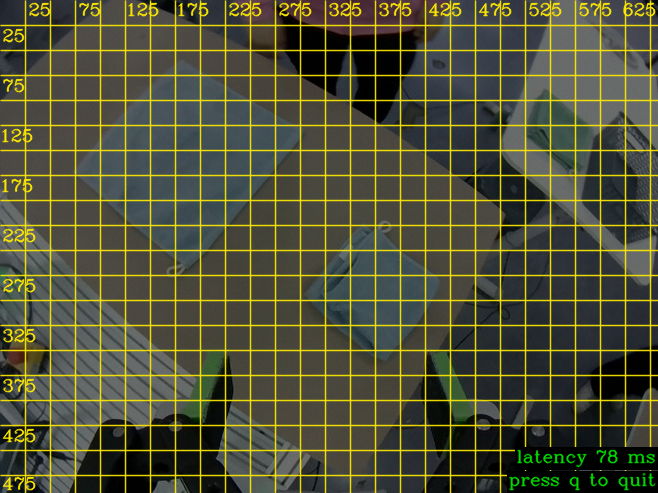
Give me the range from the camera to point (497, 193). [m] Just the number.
1.284

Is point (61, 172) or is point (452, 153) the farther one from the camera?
point (452, 153)

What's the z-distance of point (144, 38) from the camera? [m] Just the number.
0.726

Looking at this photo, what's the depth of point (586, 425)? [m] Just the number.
1.529

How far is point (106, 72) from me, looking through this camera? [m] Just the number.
0.689

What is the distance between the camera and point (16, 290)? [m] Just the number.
0.662

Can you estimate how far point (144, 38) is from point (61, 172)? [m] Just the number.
0.391

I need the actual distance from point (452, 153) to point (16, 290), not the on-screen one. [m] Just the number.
1.887

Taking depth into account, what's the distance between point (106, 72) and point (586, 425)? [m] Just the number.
2.500

